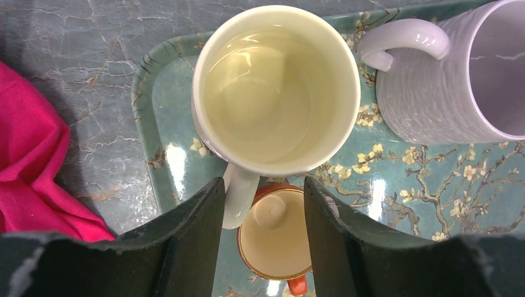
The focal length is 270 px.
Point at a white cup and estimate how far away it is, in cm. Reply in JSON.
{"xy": [451, 86], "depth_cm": 17.0}
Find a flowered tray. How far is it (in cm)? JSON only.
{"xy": [442, 191], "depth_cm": 26.6}
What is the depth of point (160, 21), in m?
0.207
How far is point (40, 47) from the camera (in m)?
0.193
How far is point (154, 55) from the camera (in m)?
0.192
